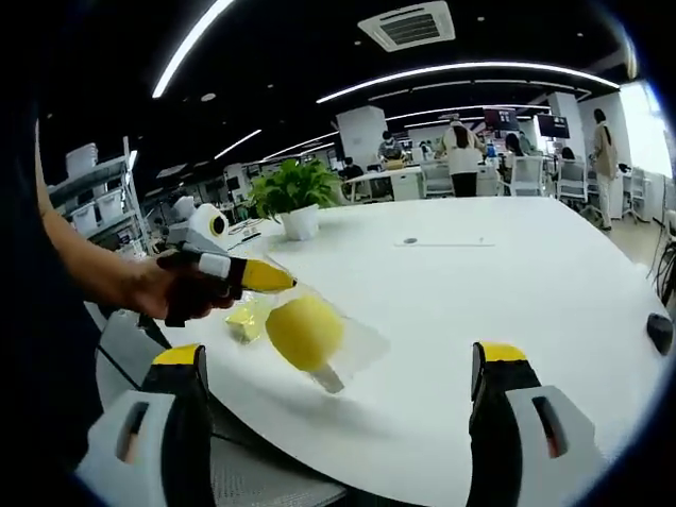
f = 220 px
The distance of the smaller yellow block at (248, 317) from pixel (256, 315) is about 0.017 m.
Of the white table at (508, 285) and pixel (204, 97), the camera is closer to the white table at (508, 285).
The distance from the camera to pixel (256, 315) is 0.394 m.
The distance from the camera to pixel (479, 284) is 0.370 m.
The estimated depth of the smaller yellow block at (248, 317) from the camera is 0.387 m.
Along the camera's viewing axis, pixel (406, 170) is 3.148 m out.
From where the picture was taken, pixel (478, 238) is about 0.542 m away.
When pixel (172, 374) and pixel (402, 410) are compared by distance to the camera, the closer is pixel (172, 374).
